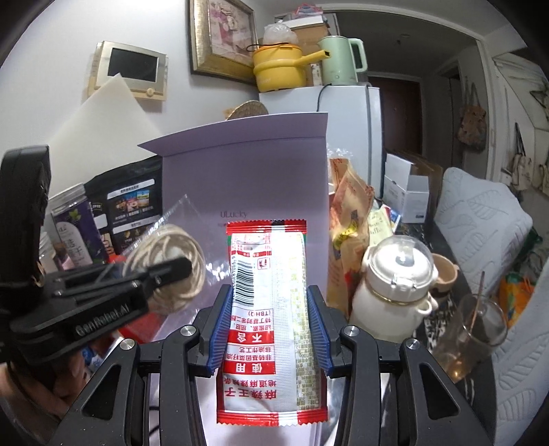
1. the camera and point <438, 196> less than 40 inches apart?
yes
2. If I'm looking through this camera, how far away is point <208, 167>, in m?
Looks like 0.250 metres.
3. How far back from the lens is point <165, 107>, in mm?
I'd estimate 465 millimetres.
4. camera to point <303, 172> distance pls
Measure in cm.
Depth: 23.0 centimetres.
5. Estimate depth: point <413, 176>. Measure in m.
Roughly 0.493 metres.
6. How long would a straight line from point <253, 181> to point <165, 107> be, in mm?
Around 462 millimetres, point to point.
